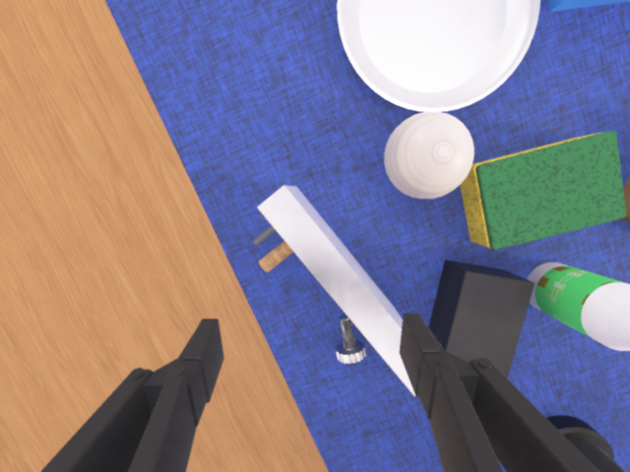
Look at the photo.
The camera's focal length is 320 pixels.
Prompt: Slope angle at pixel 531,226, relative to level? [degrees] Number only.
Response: 0

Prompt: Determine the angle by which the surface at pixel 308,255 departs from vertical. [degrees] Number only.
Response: 90

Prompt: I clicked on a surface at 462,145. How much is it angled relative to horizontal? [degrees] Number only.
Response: 28

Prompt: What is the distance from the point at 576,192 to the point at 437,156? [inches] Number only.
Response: 5.1

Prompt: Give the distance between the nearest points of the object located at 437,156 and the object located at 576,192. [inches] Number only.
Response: 0.3

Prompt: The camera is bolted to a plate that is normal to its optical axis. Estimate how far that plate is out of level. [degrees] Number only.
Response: 8

